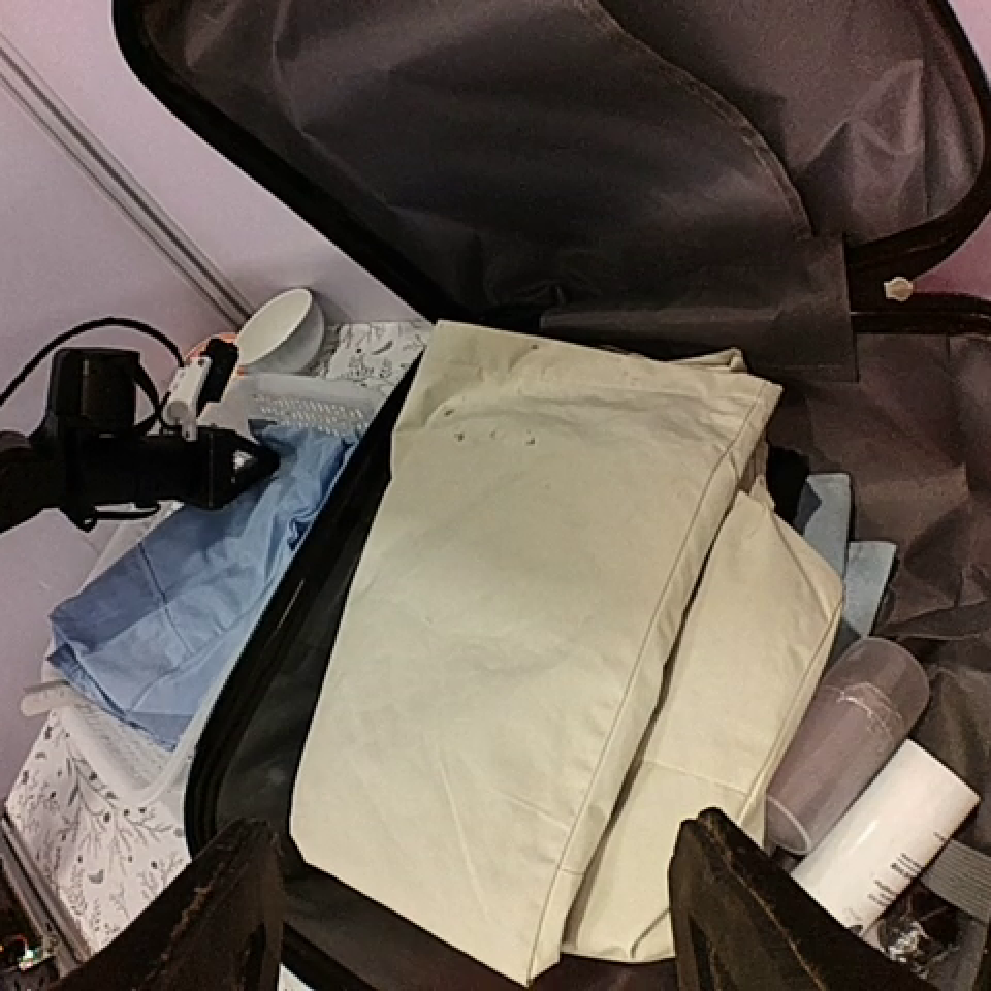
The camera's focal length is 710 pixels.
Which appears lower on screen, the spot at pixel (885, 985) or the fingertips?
The spot at pixel (885, 985) is lower in the 2D image.

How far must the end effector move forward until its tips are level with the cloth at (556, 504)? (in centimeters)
The cloth at (556, 504) is 24.1 centimeters ahead.

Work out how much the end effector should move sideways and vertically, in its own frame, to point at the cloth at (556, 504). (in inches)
Go 1.7 inches to the right and 2.5 inches down.

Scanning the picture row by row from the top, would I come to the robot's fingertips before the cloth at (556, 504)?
No.

